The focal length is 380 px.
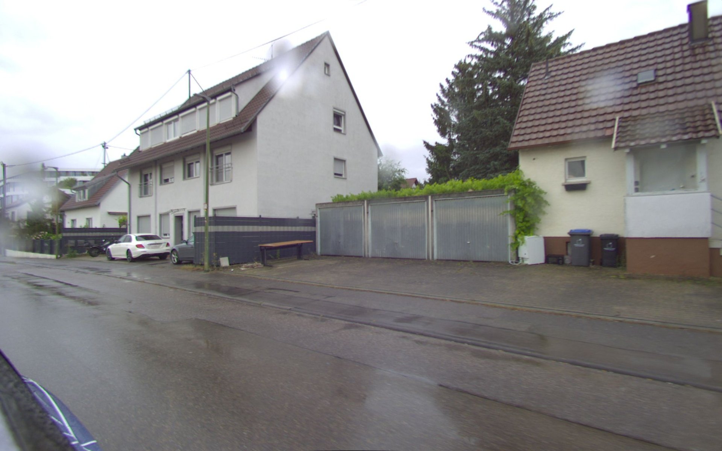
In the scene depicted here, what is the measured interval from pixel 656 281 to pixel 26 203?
6714 centimetres

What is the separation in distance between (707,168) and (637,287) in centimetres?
434

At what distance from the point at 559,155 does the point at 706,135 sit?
3.62 meters

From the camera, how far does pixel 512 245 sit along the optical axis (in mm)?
11876

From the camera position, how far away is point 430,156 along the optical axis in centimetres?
3556

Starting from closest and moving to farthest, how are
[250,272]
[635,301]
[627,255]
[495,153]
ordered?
[635,301], [627,255], [250,272], [495,153]

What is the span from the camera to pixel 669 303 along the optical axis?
21.7ft

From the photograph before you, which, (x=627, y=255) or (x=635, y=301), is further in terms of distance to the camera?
(x=627, y=255)

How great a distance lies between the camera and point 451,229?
43.7 feet

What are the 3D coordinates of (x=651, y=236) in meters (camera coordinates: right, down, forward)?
(7.28, 0.28, 9.24)

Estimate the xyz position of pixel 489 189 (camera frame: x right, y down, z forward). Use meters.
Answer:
(4.43, -1.11, 12.41)

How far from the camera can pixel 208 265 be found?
13688mm

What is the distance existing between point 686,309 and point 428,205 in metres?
8.41

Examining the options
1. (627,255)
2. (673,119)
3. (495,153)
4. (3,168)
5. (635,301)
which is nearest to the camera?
(635,301)

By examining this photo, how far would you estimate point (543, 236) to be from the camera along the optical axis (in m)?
11.5

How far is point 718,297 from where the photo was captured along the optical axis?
6.75m

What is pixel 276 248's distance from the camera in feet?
48.7

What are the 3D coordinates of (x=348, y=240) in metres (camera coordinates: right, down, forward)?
(-0.32, 0.69, 16.33)

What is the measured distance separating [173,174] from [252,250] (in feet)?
38.1

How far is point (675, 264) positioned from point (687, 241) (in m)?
0.60

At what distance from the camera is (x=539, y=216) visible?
39.3 feet

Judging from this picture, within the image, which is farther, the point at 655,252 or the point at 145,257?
the point at 145,257

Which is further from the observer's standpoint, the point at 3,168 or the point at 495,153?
the point at 3,168
